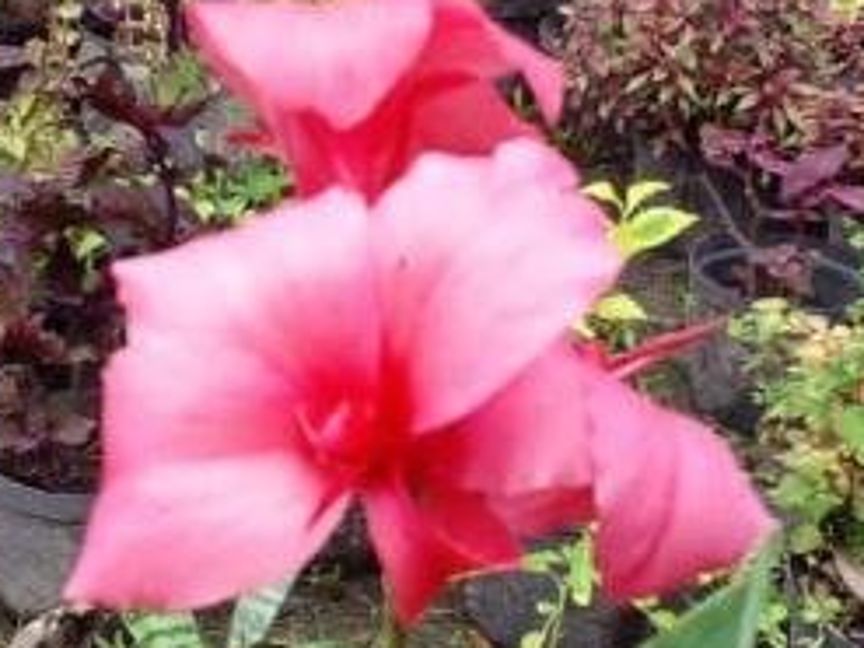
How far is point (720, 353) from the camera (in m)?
3.788
